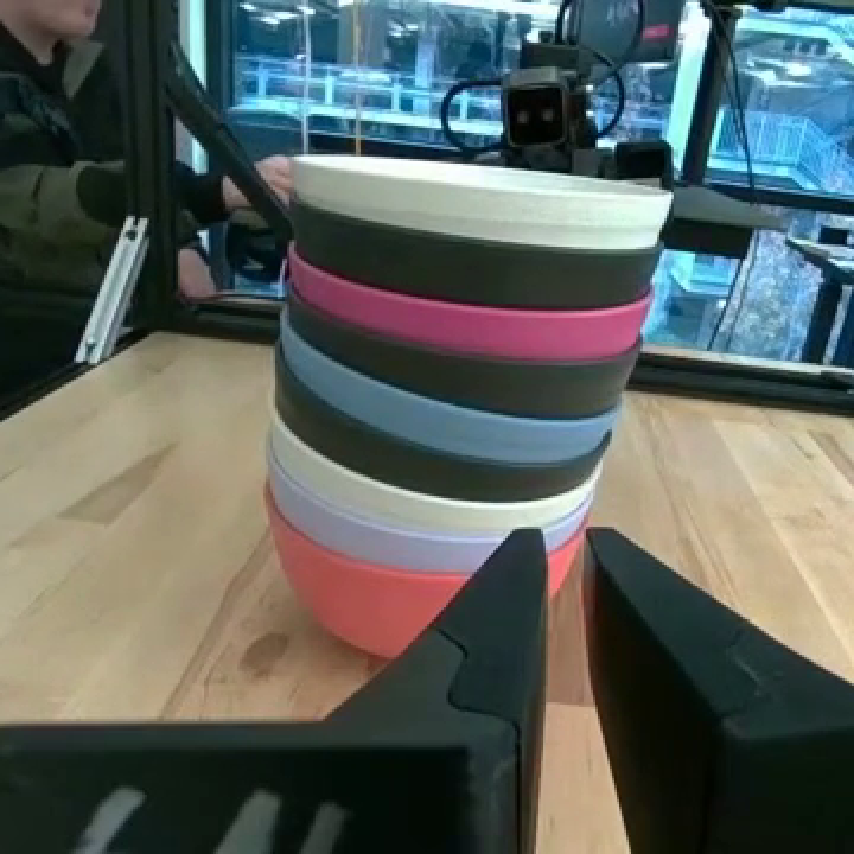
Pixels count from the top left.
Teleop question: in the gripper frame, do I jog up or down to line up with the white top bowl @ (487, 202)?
Up.
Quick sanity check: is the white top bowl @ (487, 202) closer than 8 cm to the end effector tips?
No.
